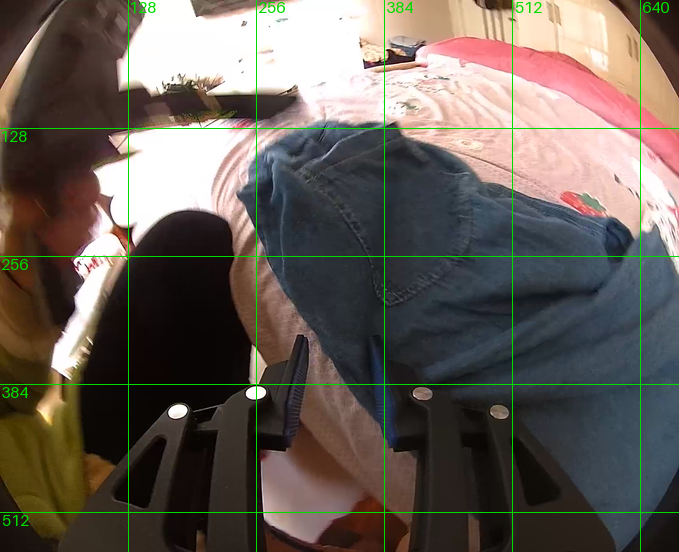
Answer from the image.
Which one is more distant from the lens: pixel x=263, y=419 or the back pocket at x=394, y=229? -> the back pocket at x=394, y=229
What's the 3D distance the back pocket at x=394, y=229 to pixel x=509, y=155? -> 22.7 centimeters
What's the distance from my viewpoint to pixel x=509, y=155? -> 23.3 centimeters
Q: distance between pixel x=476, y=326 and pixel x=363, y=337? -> 5.7 centimeters
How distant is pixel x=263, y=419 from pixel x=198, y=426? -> 2.1 centimeters
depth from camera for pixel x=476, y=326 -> 11.4 centimeters
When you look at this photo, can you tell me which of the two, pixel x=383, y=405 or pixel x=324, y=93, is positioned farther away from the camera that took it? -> pixel x=324, y=93
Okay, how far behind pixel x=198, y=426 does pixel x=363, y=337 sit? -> 6.2 centimeters
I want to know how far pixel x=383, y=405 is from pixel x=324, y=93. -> 59.5 centimeters
